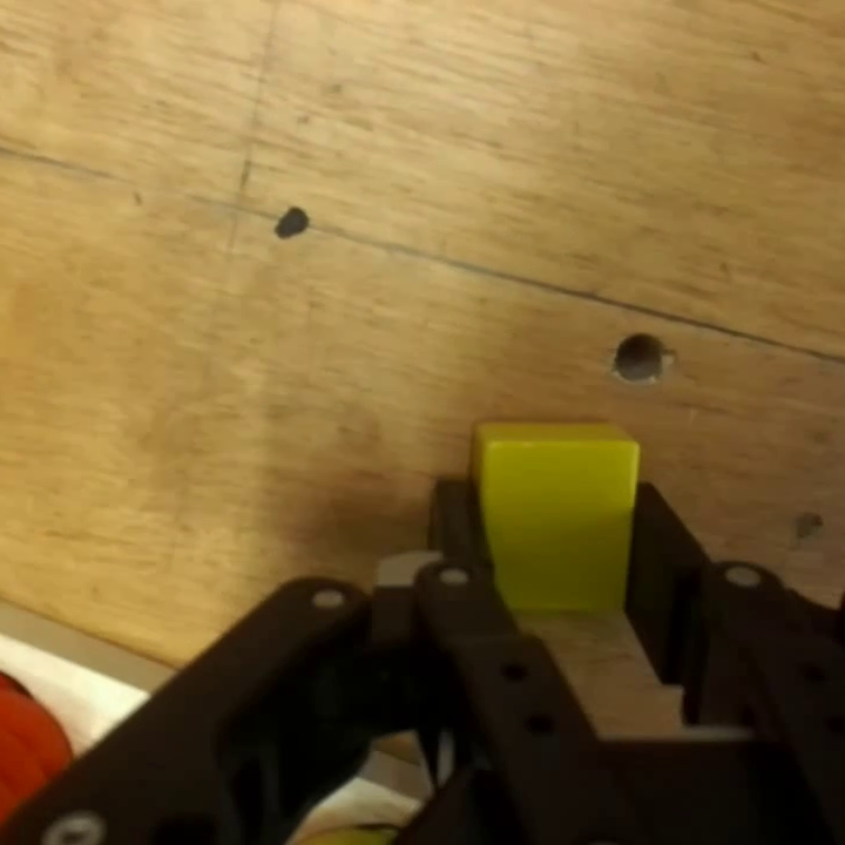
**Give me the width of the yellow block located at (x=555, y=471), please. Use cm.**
2.7

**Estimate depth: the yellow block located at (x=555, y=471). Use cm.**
15.3

